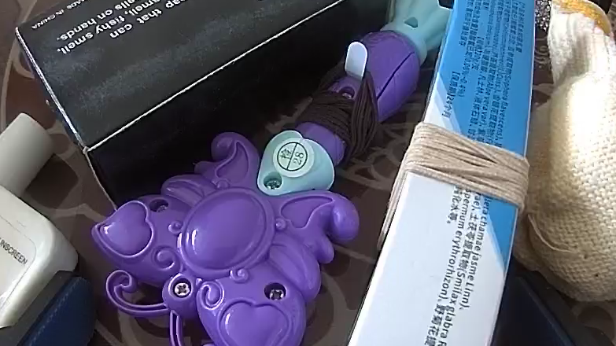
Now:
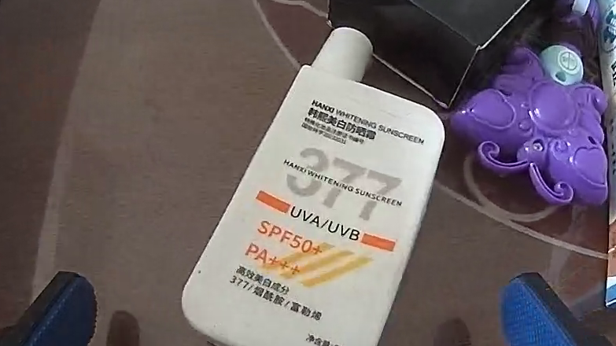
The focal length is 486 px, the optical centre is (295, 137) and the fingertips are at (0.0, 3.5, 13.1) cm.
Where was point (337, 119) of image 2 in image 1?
out of view
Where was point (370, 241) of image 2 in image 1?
out of view
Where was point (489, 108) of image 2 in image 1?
[121, 228]
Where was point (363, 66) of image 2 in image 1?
[28, 159]
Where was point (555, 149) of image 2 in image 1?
[203, 298]
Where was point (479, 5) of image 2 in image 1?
[129, 84]
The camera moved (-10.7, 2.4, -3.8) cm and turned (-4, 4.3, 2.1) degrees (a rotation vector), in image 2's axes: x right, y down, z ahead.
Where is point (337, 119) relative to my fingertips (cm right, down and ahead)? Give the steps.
Match in image 1: out of view, so can't triangulate
Estimated depth ~ 13.9 cm
Right of the camera = (x - centre x) * depth / focal length = (337 - 295) * 13.9 / 486 = 1.2 cm
Down from the camera = (y - centre y) * depth / focal length = (119 - 137) * 13.9 / 486 = -0.5 cm
From the fingertips = (right, down, depth) - fingertips = (1.2, -0.5, 13.9) - (0.0, 3.5, 13.1) = (1.2, -4.0, 0.8) cm
Would closing now pinch that exact spot? no
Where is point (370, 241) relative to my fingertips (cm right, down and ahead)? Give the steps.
Match in image 1: out of view, so can't triangulate
Estimated depth ~ 12.0 cm
Right of the camera = (x - centre x) * depth / focal length = (370 - 295) * 12.0 / 486 = 1.9 cm
Down from the camera = (y - centre y) * depth / focal length = (241 - 137) * 12.0 / 486 = 2.6 cm
From the fingertips = (right, down, depth) - fingertips = (1.9, 2.6, 12.0) - (0.0, 3.5, 13.1) = (1.9, -0.9, -1.1) cm
Would closing now pinch that exact spot? maybe
